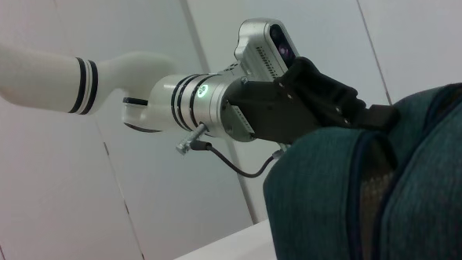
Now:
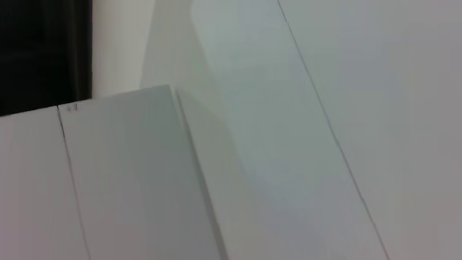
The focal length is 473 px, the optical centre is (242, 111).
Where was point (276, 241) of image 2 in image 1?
[251, 12]
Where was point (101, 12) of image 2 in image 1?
out of view
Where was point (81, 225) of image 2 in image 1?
[56, 8]
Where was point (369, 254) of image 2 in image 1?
[340, 3]
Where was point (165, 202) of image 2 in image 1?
out of view
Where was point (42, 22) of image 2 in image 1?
out of view
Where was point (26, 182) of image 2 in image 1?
out of view
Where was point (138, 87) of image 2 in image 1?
out of view
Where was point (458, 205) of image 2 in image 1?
out of view
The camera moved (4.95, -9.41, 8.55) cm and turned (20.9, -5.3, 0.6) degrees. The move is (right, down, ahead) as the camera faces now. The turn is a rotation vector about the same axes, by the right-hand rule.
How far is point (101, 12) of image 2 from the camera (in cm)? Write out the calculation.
Same point in image 1: out of view, so can't triangulate
Depth ≈ 230.3 cm
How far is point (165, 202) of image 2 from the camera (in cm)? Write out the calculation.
Same point in image 1: out of view, so can't triangulate
Depth ≈ 136.5 cm
